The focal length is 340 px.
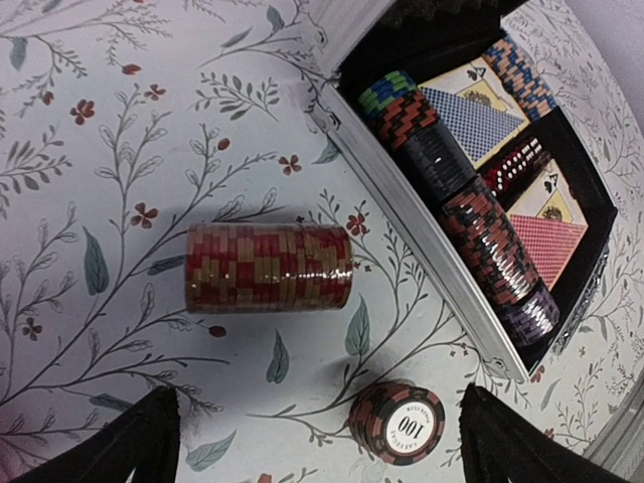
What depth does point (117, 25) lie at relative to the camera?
17.5 cm

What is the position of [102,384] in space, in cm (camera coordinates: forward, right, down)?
(13.5, -10.6, 7.3)

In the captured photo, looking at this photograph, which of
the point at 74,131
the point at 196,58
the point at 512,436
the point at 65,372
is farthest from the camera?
the point at 196,58

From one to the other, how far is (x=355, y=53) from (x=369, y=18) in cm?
4.7

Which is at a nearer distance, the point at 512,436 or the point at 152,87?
the point at 512,436

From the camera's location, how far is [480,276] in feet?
0.559

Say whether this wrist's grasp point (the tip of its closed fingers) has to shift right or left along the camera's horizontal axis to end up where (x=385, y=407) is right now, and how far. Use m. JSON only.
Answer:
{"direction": "right", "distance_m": 0.029}

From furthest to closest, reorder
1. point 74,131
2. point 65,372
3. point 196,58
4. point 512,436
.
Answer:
point 196,58 > point 74,131 > point 65,372 > point 512,436

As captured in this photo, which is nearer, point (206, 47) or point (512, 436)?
point (512, 436)

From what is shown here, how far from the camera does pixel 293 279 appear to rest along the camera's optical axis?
134mm

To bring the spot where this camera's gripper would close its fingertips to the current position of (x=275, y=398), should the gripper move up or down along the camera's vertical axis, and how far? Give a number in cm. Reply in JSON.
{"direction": "down", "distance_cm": 2.9}

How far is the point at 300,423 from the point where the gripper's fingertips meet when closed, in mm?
78

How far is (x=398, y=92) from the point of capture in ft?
0.539

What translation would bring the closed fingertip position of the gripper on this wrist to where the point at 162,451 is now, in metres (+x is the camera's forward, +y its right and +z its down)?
(-0.014, -0.046, 0.011)

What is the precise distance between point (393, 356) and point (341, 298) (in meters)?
0.062

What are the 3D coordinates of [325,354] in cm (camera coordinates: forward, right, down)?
(16.9, 0.3, 6.0)

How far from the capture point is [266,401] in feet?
0.511

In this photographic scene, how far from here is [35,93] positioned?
0.495 ft

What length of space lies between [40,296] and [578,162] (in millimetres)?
393

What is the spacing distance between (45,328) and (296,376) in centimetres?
13.3

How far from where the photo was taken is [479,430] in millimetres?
79

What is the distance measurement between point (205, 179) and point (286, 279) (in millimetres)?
76

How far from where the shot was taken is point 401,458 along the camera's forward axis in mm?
133

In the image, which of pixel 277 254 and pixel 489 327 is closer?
pixel 277 254

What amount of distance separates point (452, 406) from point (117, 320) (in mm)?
194

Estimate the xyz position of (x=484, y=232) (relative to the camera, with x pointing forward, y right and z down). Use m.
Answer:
(0.163, 0.085, -0.002)

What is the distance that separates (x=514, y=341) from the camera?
17.1 centimetres
